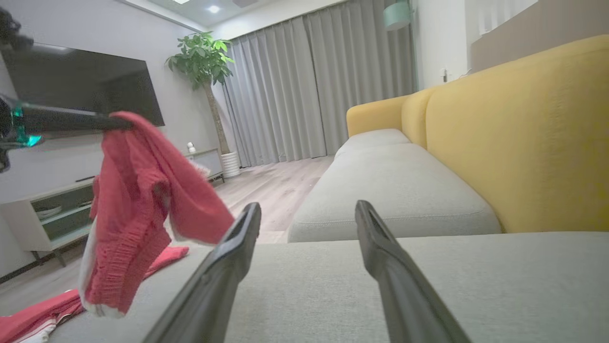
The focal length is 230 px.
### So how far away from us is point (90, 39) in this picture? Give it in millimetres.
2093 mm

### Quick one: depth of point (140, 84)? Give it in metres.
2.494 m

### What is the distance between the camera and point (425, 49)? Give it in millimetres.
2554 mm

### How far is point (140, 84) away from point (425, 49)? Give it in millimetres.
3142 mm

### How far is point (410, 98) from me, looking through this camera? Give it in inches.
80.3 in

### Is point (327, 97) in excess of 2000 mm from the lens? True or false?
true

